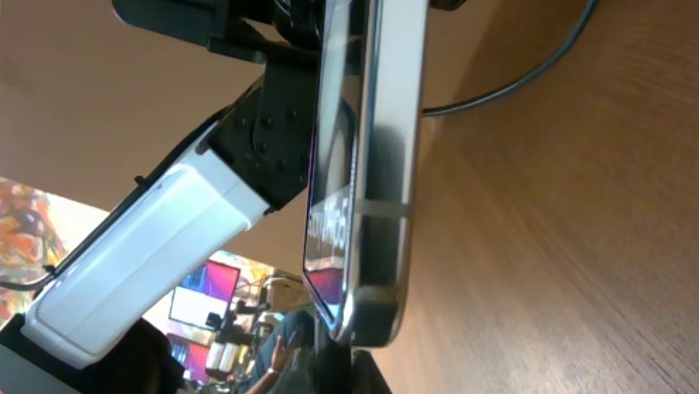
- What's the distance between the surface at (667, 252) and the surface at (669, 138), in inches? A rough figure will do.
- 4in.
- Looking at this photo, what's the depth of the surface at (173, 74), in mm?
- 705mm.
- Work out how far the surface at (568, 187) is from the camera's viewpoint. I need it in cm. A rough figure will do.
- 45cm.
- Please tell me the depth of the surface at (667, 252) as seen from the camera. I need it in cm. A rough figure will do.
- 33cm.
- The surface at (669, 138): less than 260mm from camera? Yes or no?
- No.
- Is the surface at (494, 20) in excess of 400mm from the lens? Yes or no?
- Yes.
